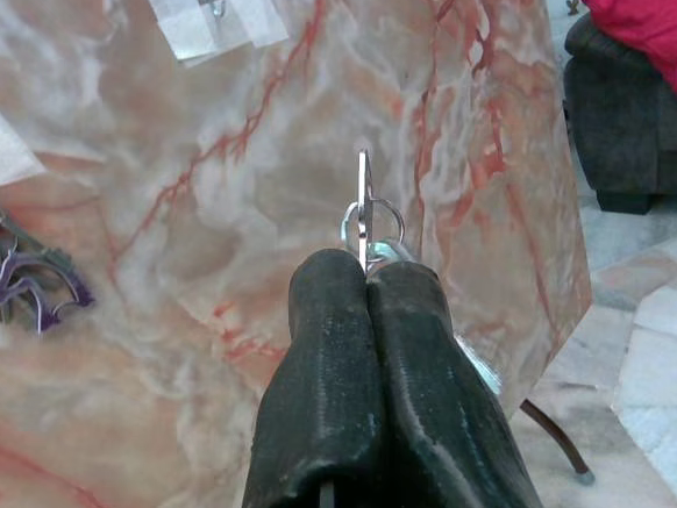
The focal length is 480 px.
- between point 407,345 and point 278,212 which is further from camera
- Point 278,212.
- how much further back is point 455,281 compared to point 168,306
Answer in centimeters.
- 22.6 centimetres.
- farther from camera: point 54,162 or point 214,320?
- Point 214,320.
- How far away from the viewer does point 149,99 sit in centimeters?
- 33.4 centimetres.
